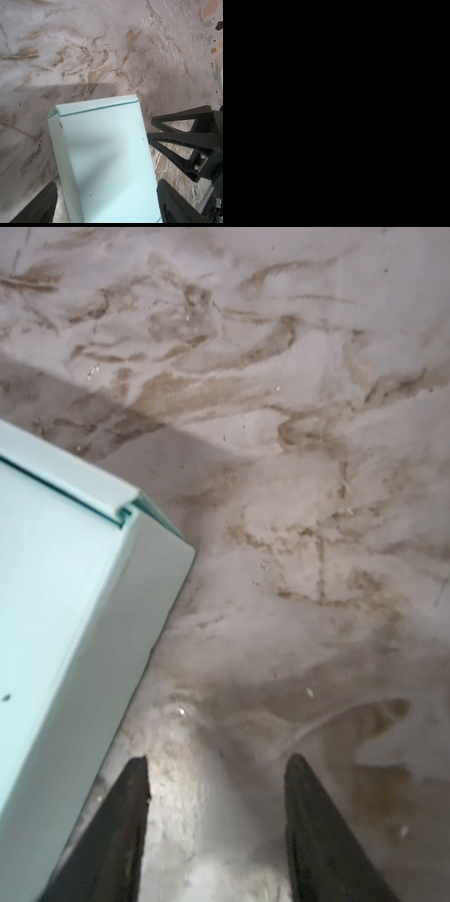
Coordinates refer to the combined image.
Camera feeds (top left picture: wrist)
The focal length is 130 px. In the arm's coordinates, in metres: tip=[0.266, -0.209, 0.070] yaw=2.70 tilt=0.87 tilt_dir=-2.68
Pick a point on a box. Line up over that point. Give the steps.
Box: pixel (104, 154)
Where the gripper would land: (93, 183)
Offset right in the image ≈ 0.012 m
Offset up in the image ≈ 0.022 m
Image right, in the arm's axes = (cos(yaw), sin(yaw)) = (cos(2.70), sin(2.70)) = (-0.904, 0.427)
Image up, in the arm's axes = (-sin(yaw), cos(yaw)) = (-0.427, -0.904)
Move = offset right × image right + offset up × image up = 0.012 × (-0.904, 0.427) + 0.022 × (-0.427, -0.904) = (-0.020, -0.015) m
Goal = tip + move = (0.266, -0.209) + (-0.020, -0.015) = (0.246, -0.224) m
Distance to move = √((-0.020)² + (-0.015)²) = 0.025 m
Lined up before the move (within 0.02 m)? 0.025 ≥ 0.02, so no
